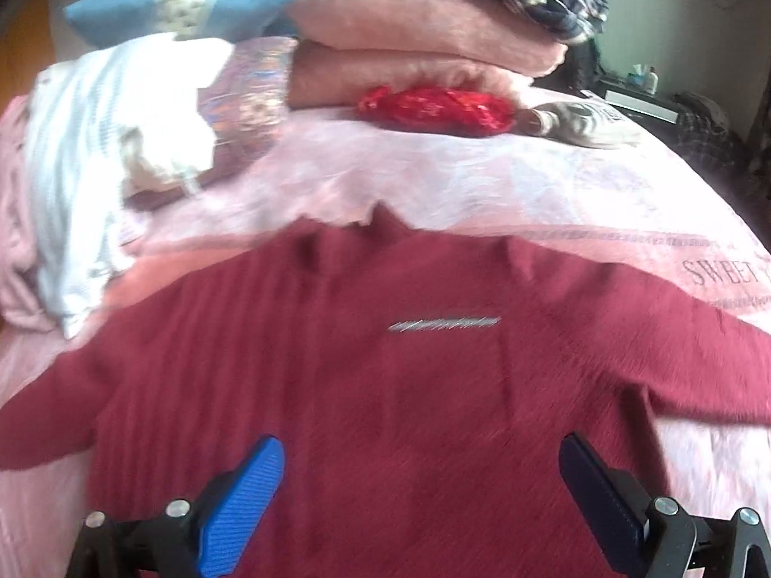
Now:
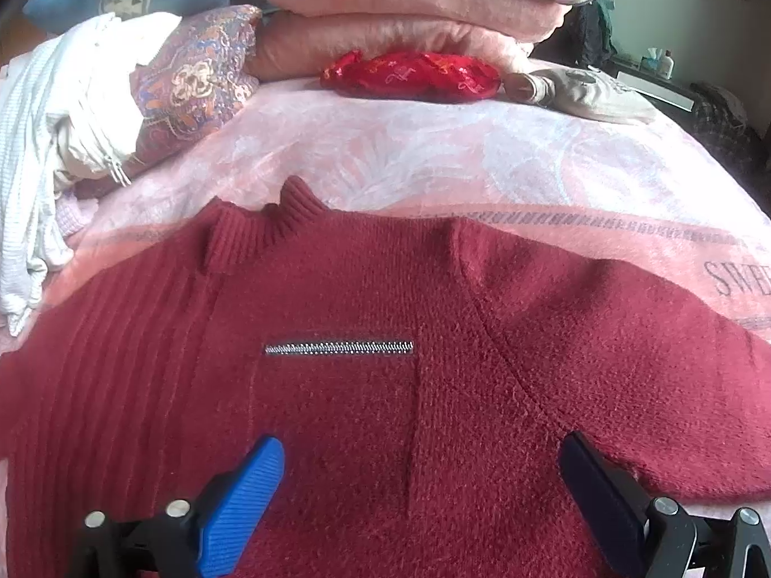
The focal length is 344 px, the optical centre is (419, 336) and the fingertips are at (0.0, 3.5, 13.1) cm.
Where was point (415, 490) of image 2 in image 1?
[510, 416]
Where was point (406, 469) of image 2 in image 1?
[503, 400]
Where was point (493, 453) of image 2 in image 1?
[556, 383]
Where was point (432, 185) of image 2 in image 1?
[479, 210]
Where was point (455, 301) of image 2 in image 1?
[518, 292]
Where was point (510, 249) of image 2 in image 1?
[547, 256]
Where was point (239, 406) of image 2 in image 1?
[376, 368]
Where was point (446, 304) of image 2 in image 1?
[513, 293]
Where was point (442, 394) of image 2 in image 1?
[519, 350]
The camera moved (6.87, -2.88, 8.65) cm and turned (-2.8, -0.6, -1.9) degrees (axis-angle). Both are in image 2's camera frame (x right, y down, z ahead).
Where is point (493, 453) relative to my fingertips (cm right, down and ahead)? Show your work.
Match in image 1: (556, 383)
Lens distortion: small
With the camera's turn undone = (556, 383) rotated by (2.8, 0.6, 1.9) degrees = (558, 371)
Shift in y = 371 - 453 = -82 px
Pixels from centre = 371 - 336 = 35 px
Depth = (focal length · move down - pixels from centre · move ahead) / shift = (344 · (-2.88) - 35 · 8.65) / (-82) = (-990.72 - 302.75) / (-82) = -1293.47 / (-82) = 15.8 cm
Right of the camera ≈ 3.6 cm
Down from the camera ≈ 5.7 cm
From the fingertips = (right, down, depth) - fingertips = (3.6, 5.7, 15.8) - (0.0, 3.5, 13.1) = (3.6, 2.2, 2.7) cm
Would the fingertips close on that exact spot? no
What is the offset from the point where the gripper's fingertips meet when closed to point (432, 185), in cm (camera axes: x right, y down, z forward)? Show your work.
Match in image 1: (479, 210)
Lens distortion: too large to triangulate
Estimated depth ≈ 28.4 cm
Right of the camera ≈ 1.1 cm
Down from the camera ≈ -13.4 cm
From the fingertips = (right, down, depth) - fingertips = (1.1, -13.4, 28.4) - (0.0, 3.5, 13.1) = (1.1, -16.9, 15.3) cm
Would the fingertips close on that exact spot? no
